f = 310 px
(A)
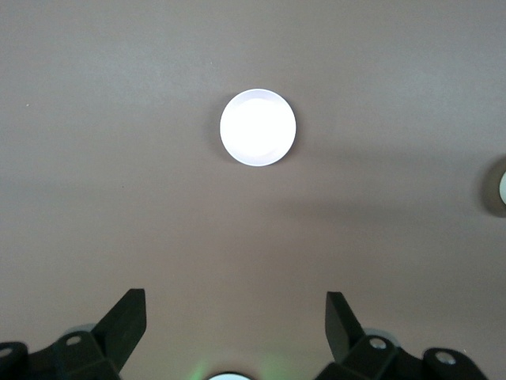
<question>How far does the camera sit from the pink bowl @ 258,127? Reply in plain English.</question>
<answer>519 mm, roughly.</answer>
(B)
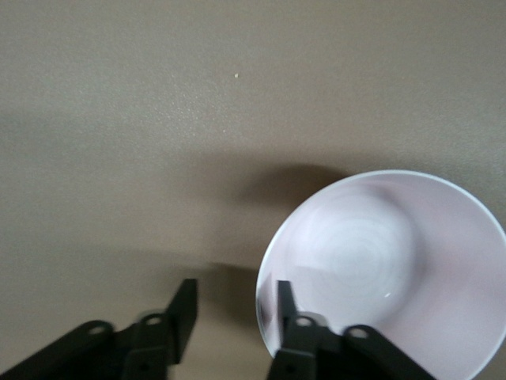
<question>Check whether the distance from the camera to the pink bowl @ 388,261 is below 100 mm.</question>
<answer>No</answer>
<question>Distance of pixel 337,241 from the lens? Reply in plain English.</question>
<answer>179 mm, roughly.</answer>
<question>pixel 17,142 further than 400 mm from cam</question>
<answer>No</answer>
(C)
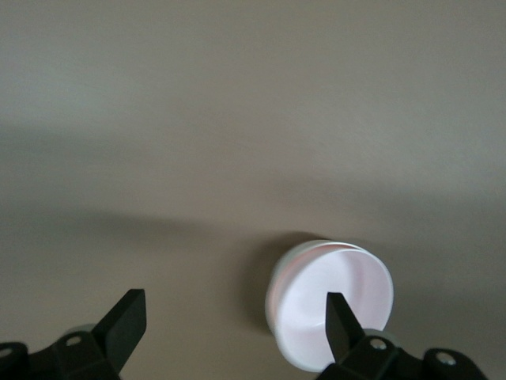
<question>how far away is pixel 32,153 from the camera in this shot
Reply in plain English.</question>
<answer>Its depth is about 285 mm.</answer>
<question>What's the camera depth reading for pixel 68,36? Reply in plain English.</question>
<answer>Roughly 272 mm from the viewpoint.</answer>
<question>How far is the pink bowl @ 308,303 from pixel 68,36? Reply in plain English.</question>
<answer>~331 mm</answer>
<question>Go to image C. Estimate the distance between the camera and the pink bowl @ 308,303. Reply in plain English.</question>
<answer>Approximately 295 mm.</answer>
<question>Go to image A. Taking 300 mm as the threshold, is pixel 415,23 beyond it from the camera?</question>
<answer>Yes</answer>
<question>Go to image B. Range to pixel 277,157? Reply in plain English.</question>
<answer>It's roughly 178 mm from the lens.</answer>
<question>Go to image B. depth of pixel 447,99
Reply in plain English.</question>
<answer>172 mm, roughly.</answer>
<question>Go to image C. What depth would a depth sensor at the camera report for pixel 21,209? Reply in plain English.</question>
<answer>291 mm, roughly.</answer>
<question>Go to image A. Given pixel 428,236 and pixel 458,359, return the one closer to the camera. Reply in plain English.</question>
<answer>The closer one is pixel 458,359.</answer>
